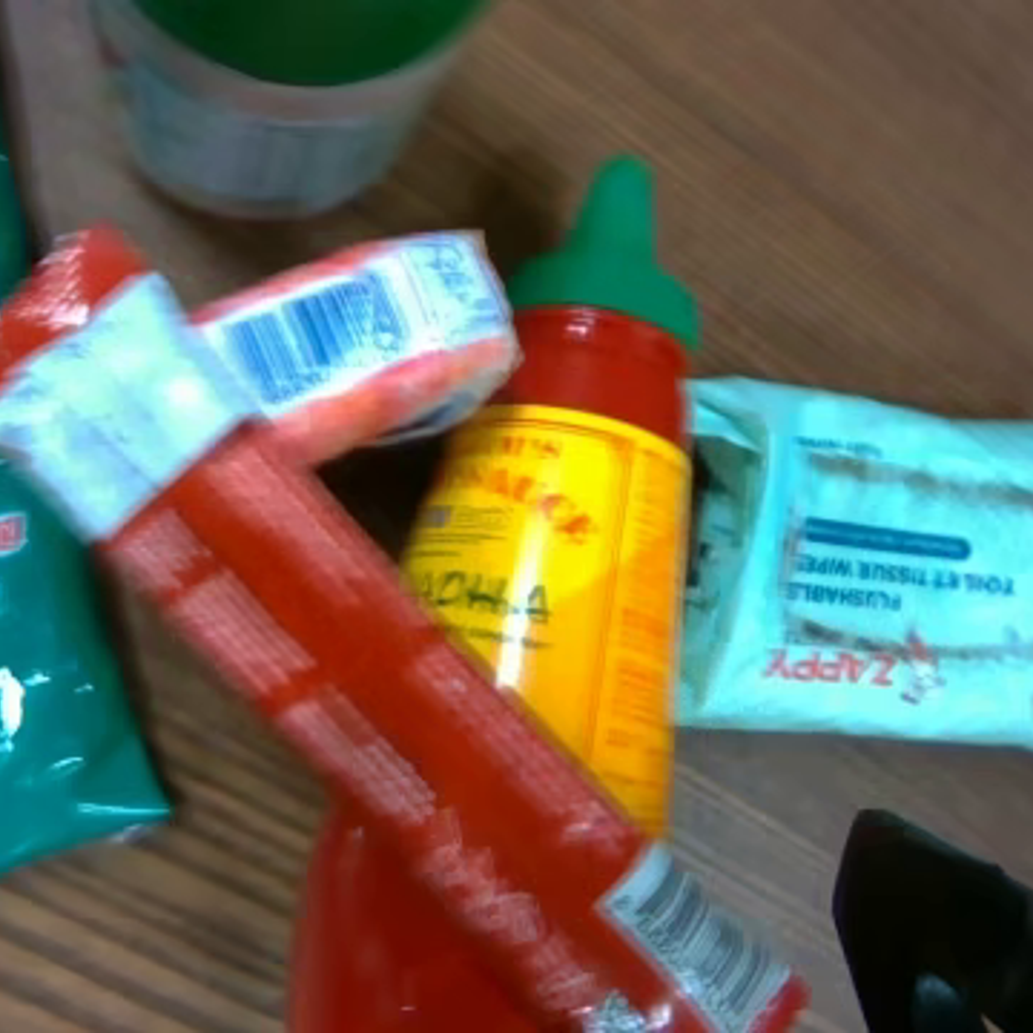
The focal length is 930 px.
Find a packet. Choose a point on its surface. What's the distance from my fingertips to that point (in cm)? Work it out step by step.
Where the fingertips would meet: at (388, 855), depth ~ 9.5 cm
Packet: at (905, 589), depth ~ 20.0 cm
Forward = object depth - fingertip depth = 20.0 - 9.5 = 10.5 cm
Right of the fingertips ~ 11.2 cm
Down from the fingertips ~ -1.8 cm
Total distance = sqrt(forward**2 + right**2 + down**2) = sqrt(10.5**2 + 11.2**2 + (-1.8)**2) = 15.5 cm
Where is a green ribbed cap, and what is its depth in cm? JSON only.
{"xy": [601, 274], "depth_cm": 17.1}
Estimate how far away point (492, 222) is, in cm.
20.7
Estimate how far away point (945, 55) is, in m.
0.244
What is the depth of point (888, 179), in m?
0.236
